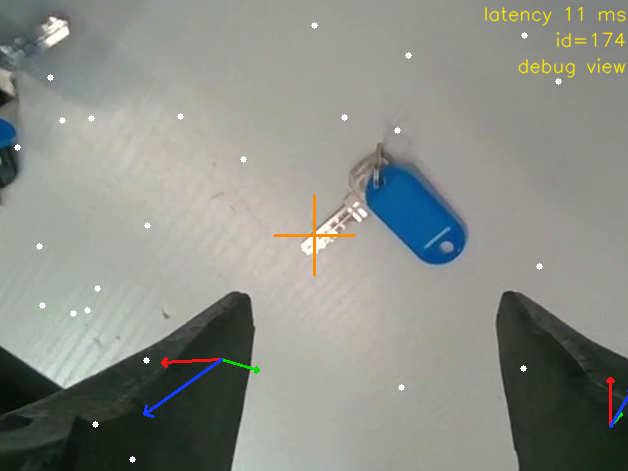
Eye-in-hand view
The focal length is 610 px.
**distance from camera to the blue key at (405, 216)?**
Maybe 0.237 m.

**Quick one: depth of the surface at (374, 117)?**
Approximately 0.229 m.

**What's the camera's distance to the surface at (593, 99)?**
I'd say 0.212 m.

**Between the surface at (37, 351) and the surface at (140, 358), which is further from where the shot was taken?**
That's the surface at (37, 351).

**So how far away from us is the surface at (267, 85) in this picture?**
Somewhere near 0.232 m.

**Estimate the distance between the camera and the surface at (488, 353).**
I'd say 0.260 m.

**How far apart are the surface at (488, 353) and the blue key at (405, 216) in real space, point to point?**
I get 0.075 m.

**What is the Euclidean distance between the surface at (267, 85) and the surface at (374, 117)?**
approx 0.042 m

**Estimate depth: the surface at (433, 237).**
It's roughly 0.240 m from the lens.

